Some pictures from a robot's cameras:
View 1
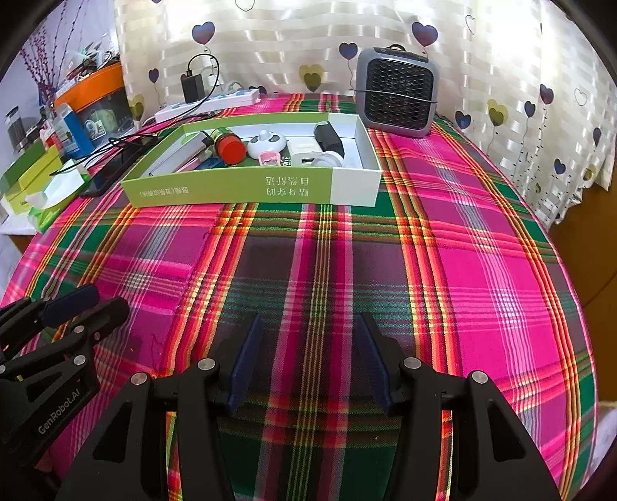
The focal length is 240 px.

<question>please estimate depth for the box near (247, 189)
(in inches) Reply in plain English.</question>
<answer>About 7.1in.</answer>
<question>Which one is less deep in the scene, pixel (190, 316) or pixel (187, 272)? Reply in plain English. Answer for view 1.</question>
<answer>The nearer one is pixel (190, 316).</answer>
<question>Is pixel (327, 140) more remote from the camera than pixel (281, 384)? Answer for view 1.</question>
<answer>yes</answer>
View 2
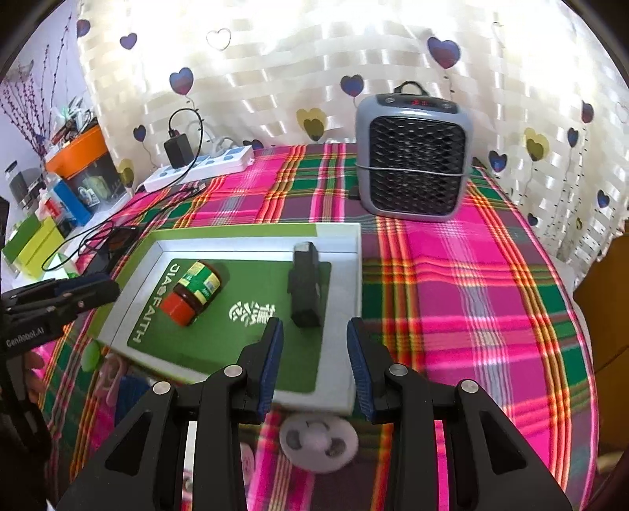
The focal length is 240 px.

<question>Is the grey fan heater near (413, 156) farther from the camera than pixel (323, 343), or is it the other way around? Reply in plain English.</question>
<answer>The grey fan heater near (413, 156) is farther.</answer>
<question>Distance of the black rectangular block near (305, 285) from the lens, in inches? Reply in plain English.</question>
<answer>Roughly 6.7in from the viewpoint.</answer>
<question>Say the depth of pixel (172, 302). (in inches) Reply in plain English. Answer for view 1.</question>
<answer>5.2in or so.</answer>
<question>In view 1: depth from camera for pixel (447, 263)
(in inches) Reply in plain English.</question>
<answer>Roughly 5.9in from the viewpoint.</answer>
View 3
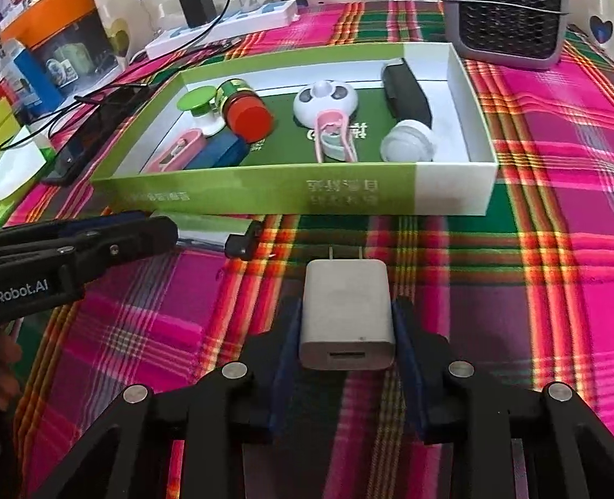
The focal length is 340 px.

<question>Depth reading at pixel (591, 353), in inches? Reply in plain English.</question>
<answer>I'd estimate 3.9in.</answer>
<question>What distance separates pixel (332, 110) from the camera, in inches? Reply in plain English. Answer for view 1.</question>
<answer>14.6in or so.</answer>
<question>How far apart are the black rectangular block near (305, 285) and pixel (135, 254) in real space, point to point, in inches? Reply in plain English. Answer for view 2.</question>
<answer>8.0in or so.</answer>
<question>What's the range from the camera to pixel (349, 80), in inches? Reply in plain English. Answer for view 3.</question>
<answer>Roughly 9.6in from the viewpoint.</answer>
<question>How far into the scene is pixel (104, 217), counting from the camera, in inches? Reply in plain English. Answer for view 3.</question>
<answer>It's 6.6in away.</answer>
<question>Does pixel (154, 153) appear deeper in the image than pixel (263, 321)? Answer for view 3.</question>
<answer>yes</answer>
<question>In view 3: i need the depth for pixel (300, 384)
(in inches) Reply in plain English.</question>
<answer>Depth: 5.0in.</answer>
